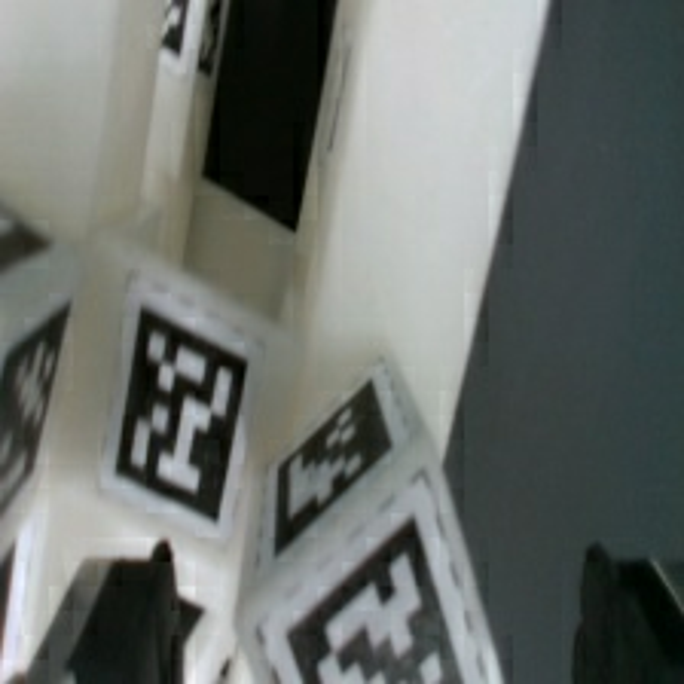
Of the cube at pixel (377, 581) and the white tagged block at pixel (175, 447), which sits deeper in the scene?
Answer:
the white tagged block
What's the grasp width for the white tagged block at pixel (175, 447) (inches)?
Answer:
0.9 inches
